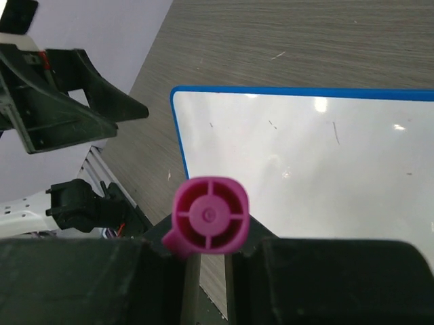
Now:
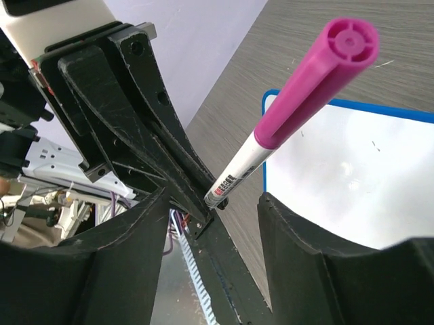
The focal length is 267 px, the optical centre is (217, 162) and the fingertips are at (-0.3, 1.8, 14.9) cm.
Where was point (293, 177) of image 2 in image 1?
[211, 166]
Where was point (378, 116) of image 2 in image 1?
[271, 97]
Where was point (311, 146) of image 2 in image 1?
[222, 135]
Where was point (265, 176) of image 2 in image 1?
[187, 173]
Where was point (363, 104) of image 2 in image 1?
[259, 88]
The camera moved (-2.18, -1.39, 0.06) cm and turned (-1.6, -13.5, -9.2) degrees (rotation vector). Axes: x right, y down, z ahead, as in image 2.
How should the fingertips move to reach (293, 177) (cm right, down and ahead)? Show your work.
Match in image 1: (211, 166)
Lens distortion: small
Corrected for the turn = (211, 166) rotated by (1.6, 13.5, 9.2) degrees = (275, 163)
Parallax in x = 275 − 293 = -18 px
Pixels from centre = 275 − 217 = 58 px
Depth = (focal length × move right − pixels from centre × move ahead) ÷ parallax = (267 × (-2.18) − 58 × 0.06) ÷ (-18) = (-582.06 − 3.48) ÷ (-18) = -585.54 ÷ (-18) = 32.5 cm
Right of the camera = (x − centre x) × depth ÷ focal length = (293 − 217) × 32.5 ÷ 267 = 9.3 cm
Down from the camera = (y − centre y) × depth ÷ focal length = (177 − 162) × 32.5 ÷ 267 = 1.8 cm
Offset = (right, down, depth) − fingertips = (9.3, 1.8, 32.5) − (-0.3, 1.8, 14.9) = (9.6, 0.0, 17.6) cm
Between the fingers? no
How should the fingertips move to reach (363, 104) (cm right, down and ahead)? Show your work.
Match in image 1: (259, 88)
Lens distortion: small, but the shift is too small to rely on once the turn is undone
Depth ≈ 21.7 cm
Right of the camera ≈ 12.0 cm
Down from the camera ≈ -4.8 cm
Offset = (right, down, depth) − fingertips = (12.0, -4.8, 21.7) − (-0.3, 1.8, 14.9) = (12.3, -6.6, 6.8) cm
Between the fingers? no
